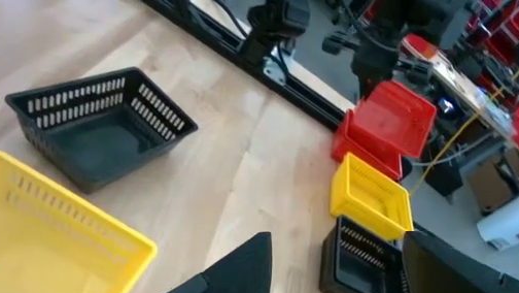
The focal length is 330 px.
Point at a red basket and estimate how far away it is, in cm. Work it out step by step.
Position in the image: (393, 115)
Opposite edges: (358, 105), (429, 133)
Size in pixels = √((429 - 358)² + (133 - 105)²) = 76 px
Real size ≈ 15.2 cm
Distance from the camera = focal length · real size / size in pixels = 330 · 15.2 / 76 = 66.0 cm
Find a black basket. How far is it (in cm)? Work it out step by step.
Position in the image: (103, 122)
Opposite edges: (39, 150), (155, 86)
Size in pixels = √((155 - 39)² + (150 - 86)²) = 132 px
Real size ≈ 14.7 cm
Distance from the camera = focal length · real size / size in pixels = 330 · 14.7 / 132 = 36.8 cm
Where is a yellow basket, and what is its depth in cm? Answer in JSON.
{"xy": [62, 259], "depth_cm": 29.6}
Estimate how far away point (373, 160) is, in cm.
64.9
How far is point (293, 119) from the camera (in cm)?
66.6
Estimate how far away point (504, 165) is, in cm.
357.8
